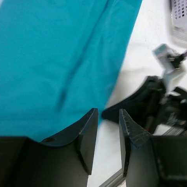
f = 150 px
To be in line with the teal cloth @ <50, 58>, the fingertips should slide 9.3 centimeters to the left.
